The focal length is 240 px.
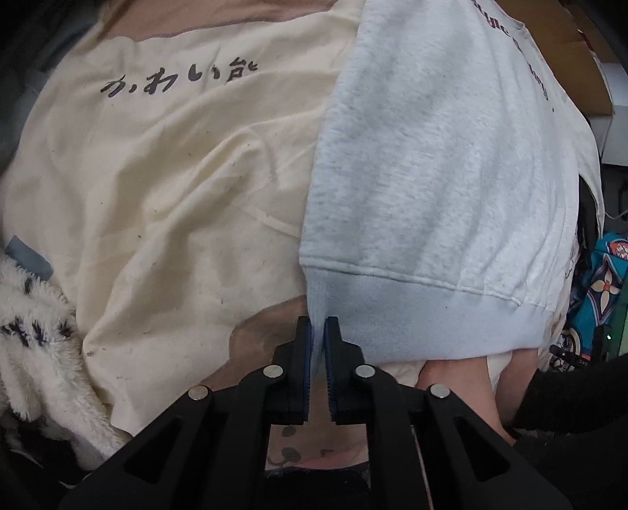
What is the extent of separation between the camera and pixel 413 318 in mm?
151

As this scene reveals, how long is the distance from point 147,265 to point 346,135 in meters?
0.118

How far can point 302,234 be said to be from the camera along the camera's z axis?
0.395 ft

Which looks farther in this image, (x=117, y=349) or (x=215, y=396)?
(x=117, y=349)

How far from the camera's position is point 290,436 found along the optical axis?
0.142 meters

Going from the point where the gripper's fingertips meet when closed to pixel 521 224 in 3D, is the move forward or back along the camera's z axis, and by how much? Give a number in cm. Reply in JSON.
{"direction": "forward", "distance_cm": 5.7}

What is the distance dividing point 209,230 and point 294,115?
77 mm

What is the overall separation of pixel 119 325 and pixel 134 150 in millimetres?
91

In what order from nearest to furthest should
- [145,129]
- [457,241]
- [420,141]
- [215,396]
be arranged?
[215,396] < [145,129] < [420,141] < [457,241]

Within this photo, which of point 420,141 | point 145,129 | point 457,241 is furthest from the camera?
point 457,241

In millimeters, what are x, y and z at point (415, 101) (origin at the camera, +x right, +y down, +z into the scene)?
(61, -99, 113)

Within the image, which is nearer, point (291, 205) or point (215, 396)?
point (215, 396)

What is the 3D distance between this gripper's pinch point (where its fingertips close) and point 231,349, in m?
0.048

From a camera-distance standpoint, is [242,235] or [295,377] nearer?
[295,377]

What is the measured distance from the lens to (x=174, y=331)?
111mm

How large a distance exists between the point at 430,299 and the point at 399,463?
13.2 cm

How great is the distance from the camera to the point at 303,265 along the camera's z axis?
0.123 meters

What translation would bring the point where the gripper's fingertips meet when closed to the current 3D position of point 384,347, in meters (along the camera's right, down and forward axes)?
(0.044, 0.018, 0.011)

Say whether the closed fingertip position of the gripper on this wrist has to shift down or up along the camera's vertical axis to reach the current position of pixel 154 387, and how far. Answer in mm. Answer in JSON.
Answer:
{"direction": "down", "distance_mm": 36}

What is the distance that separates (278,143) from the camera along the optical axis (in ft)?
0.375

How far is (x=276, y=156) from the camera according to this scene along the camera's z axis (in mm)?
115

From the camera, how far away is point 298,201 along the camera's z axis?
0.400 ft

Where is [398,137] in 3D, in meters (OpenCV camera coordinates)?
(0.048, -0.072, 0.119)

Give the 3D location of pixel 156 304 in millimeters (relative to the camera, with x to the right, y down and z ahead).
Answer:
(-82, 21, 104)

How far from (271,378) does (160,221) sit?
8.8 centimetres

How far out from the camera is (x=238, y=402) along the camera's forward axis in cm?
6.2

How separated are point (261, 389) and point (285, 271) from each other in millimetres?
69
